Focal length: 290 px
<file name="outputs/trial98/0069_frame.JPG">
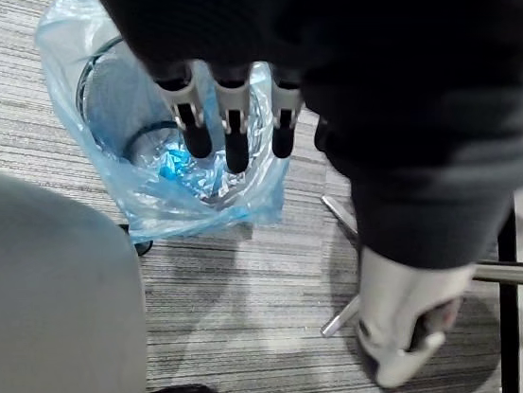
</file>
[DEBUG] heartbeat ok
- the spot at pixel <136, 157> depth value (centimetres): 52.7
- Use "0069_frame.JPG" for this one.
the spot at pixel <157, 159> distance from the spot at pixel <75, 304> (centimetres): 48.2
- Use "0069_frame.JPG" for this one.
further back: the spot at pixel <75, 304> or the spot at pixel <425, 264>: spot at pixel <75, 304>
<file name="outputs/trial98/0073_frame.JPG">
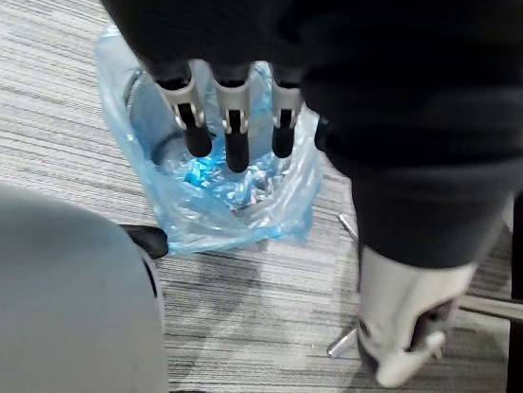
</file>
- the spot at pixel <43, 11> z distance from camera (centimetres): 54.0
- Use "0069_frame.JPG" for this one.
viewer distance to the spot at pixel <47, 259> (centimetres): 8.4
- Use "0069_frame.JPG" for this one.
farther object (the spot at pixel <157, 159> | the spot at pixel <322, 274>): spot at pixel <322, 274>
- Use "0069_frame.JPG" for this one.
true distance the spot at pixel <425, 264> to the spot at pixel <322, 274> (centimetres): 63.1
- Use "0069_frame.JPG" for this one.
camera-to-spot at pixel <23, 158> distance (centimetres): 49.2
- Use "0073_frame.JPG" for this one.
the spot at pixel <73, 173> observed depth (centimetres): 51.0
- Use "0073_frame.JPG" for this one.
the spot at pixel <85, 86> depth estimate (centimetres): 54.1
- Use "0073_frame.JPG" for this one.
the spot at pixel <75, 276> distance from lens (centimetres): 13.4
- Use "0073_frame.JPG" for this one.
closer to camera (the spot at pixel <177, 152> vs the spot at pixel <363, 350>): spot at pixel <363, 350>
